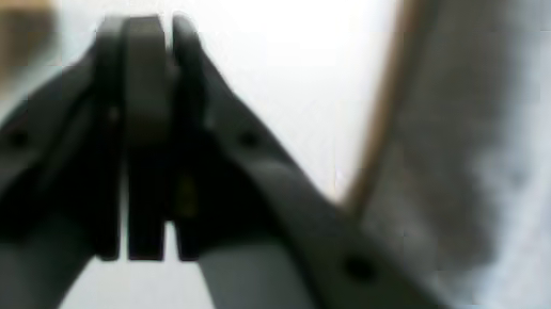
**Which of the spot at (519, 266) or the spot at (336, 250) is the shorter distance from the camera?**
The spot at (336, 250).

**Which of the spot at (59, 13) or the spot at (379, 102) is the shorter distance from the camera?**
The spot at (59, 13).

**Which of the spot at (514, 289) or the spot at (76, 134) is the shorter distance from the camera?**
The spot at (76, 134).

**Say the depth of the spot at (65, 129). Measure in centimeters.**
8.4 centimetres.

**Please give distance of the spot at (65, 129) from the spot at (76, 134). Measure in centimeters.**
0.2 centimetres.

